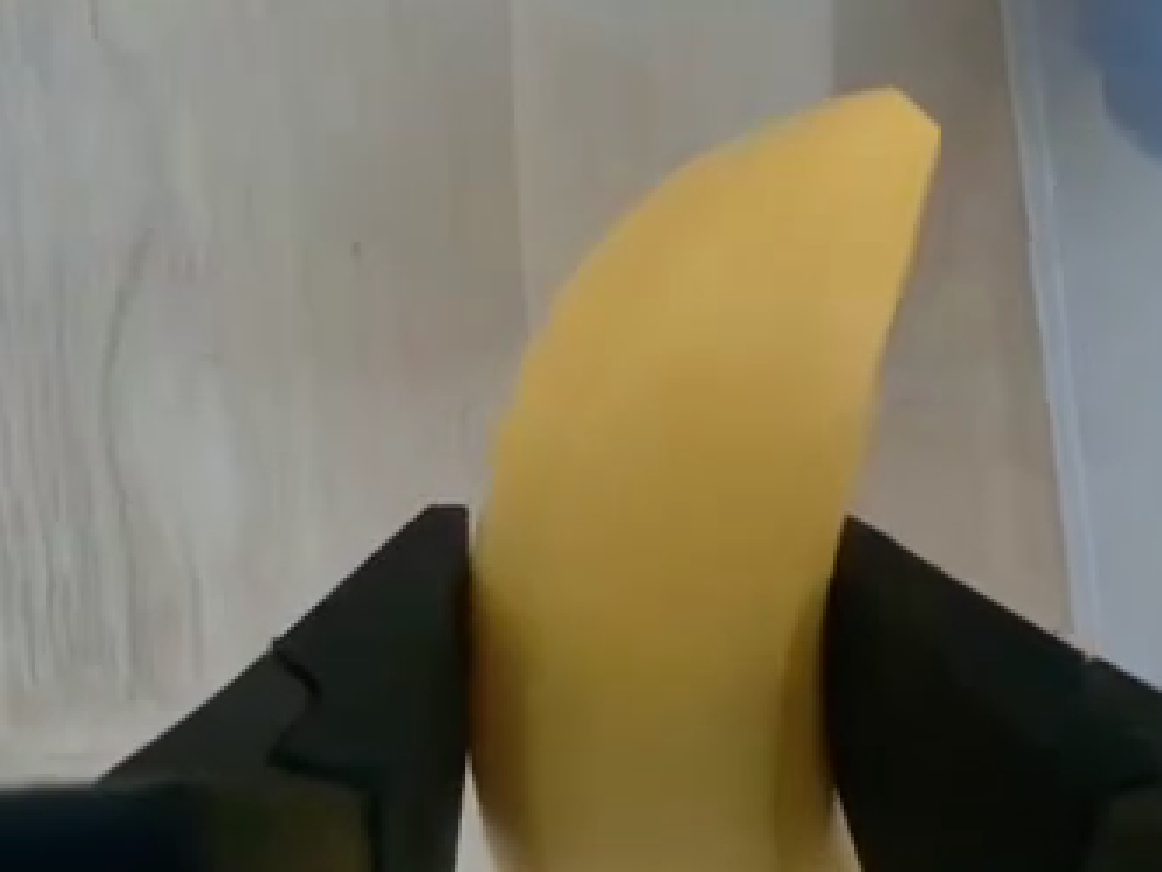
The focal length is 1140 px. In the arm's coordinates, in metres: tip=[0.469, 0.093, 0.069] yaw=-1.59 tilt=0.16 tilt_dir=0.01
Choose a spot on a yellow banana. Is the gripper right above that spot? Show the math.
Yellow banana: at (698, 509)
Spot straight below the gripper: (663, 576)
Gap right in the image ≈ 0.001 m
Gap up in the image ≈ 0.013 m
Image right, in the arm's axes = (cos(yaw), sin(yaw)) = (cos(-1.59), sin(-1.59)) = (-0.019, -1.000)
Image up, in the arm's axes = (-sin(yaw), cos(yaw)) = (1.000, -0.019)
Move = gap right · image right + gap up · image up = 0.001 · (-0.019, -1.000) + 0.013 · (1.000, -0.019) = (0.013, -0.001) m
New position = tip + move = (0.469, 0.093) + (0.013, -0.001) = (0.482, 0.092) m
Distance to move = √(0.013² + (-0.001)²) = 0.013 m
Lined up (within 0.02 m)? 0.013 < 0.02, so yes
